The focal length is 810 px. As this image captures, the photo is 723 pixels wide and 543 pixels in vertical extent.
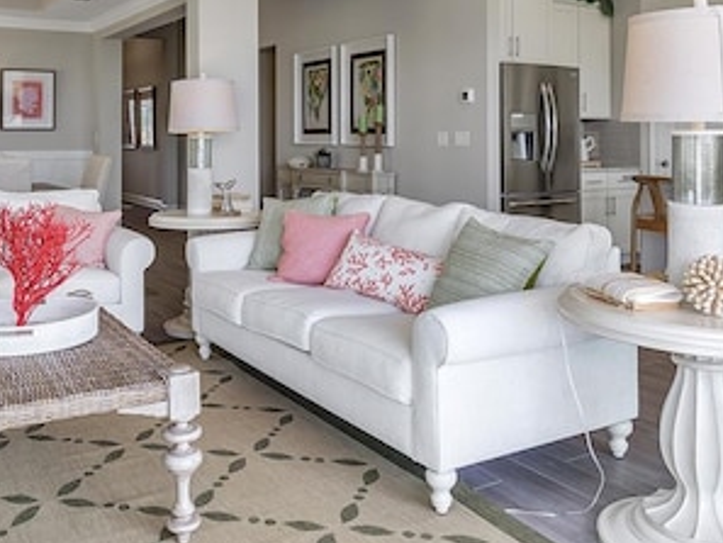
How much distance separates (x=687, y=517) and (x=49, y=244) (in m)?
1.96

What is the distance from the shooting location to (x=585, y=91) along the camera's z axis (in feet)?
23.1

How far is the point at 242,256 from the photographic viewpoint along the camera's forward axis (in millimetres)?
4161

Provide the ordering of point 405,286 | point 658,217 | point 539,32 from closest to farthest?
point 405,286, point 658,217, point 539,32

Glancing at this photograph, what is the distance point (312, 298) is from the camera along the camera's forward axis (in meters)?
3.33

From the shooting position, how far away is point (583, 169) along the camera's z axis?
671 cm

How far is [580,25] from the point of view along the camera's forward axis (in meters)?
6.87

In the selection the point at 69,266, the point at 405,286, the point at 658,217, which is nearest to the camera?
the point at 69,266

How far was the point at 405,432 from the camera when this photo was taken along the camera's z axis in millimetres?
2591

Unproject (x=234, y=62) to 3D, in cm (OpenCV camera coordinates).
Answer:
(-82, -136, 513)

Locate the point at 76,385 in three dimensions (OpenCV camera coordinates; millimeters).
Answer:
(-763, 304, 2141)

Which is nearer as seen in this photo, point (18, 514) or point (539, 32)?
point (18, 514)

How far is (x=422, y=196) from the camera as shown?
6357 millimetres

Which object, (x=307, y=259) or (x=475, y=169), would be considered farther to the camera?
(x=475, y=169)

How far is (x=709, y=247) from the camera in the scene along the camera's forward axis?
2.31 meters

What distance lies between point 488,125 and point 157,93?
273 inches

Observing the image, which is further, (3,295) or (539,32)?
(539,32)

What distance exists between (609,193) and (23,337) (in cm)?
557

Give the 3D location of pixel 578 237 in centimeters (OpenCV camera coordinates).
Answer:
(76, -13, 294)

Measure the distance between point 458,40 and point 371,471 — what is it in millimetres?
3900

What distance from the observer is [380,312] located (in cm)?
316

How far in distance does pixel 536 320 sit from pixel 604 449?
725 mm

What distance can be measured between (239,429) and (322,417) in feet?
1.16
